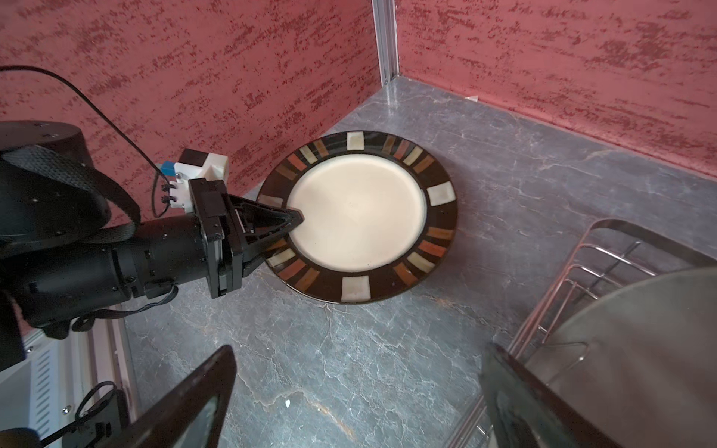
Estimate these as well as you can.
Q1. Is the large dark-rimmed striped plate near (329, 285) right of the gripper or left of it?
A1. left

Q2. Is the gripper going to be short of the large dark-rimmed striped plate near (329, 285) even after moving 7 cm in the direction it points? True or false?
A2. True.

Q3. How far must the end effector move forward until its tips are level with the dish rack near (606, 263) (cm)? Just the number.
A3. 17.8

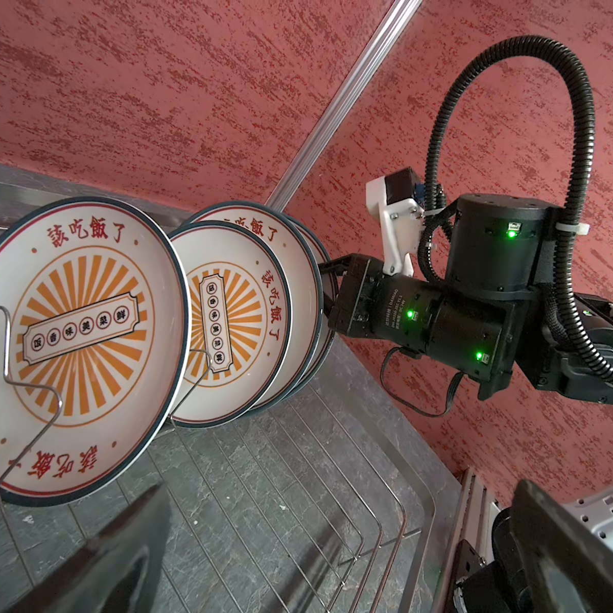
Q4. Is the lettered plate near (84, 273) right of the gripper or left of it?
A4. left

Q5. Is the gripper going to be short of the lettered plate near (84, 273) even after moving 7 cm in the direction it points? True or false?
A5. True.

